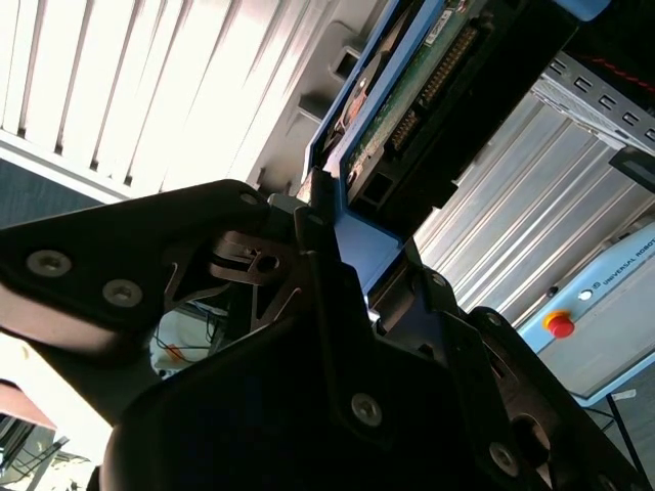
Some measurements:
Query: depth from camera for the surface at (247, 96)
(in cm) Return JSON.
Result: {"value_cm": 41.9}
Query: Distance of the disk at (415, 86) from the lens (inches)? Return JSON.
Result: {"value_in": 4.8}
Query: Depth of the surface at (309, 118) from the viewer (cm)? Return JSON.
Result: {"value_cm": 42.0}
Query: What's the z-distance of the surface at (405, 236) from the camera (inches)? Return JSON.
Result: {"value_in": 5.3}
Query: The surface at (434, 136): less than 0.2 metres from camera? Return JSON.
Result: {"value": true}
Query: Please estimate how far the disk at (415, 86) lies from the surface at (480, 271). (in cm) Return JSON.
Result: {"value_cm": 46.0}
